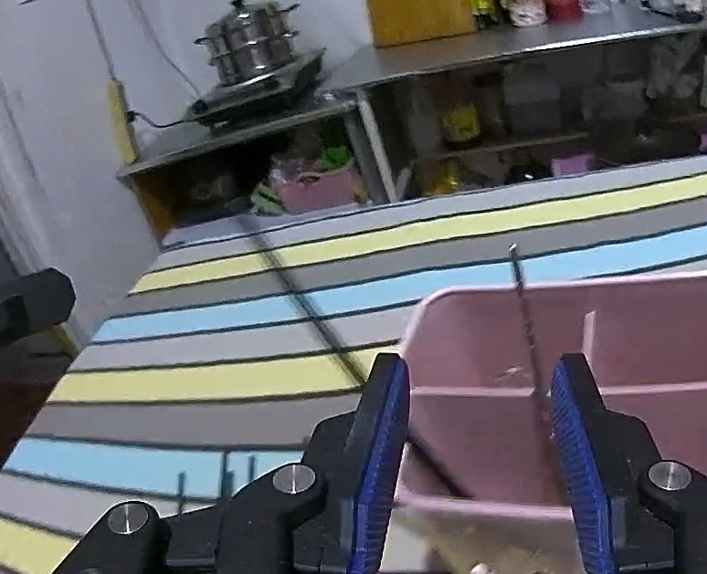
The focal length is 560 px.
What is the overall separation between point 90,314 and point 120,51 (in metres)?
0.75

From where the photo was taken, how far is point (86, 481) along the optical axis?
1.439 feet

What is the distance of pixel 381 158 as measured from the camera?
132.8cm

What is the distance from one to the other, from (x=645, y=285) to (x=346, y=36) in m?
1.57

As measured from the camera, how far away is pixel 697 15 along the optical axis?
0.93 metres

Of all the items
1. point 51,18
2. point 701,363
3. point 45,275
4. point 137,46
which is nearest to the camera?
point 45,275

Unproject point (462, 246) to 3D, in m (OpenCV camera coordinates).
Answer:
(0.107, -0.040, 0.548)

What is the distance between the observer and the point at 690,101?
1249 millimetres

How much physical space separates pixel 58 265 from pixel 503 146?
125.2 centimetres

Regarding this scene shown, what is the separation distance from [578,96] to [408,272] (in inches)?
46.42

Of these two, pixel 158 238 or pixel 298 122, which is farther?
pixel 158 238

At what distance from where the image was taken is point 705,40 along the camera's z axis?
1.18 metres

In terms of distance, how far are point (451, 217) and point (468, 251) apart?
7.8 cm

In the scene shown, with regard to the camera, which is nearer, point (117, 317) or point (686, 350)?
point (686, 350)

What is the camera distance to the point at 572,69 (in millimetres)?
1390

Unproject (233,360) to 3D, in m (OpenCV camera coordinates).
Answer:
(-0.114, 0.069, 0.519)

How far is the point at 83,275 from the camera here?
1.37 metres

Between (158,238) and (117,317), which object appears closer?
(117,317)

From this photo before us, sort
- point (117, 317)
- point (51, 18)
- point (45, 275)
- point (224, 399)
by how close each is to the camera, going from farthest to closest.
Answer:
point (51, 18)
point (117, 317)
point (224, 399)
point (45, 275)

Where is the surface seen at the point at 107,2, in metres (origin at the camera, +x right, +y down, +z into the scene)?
(-0.777, -0.799, 1.405)

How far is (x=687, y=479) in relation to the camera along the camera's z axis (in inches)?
2.77

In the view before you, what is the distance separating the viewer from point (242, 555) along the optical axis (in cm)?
7.1

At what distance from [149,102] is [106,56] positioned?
217 mm
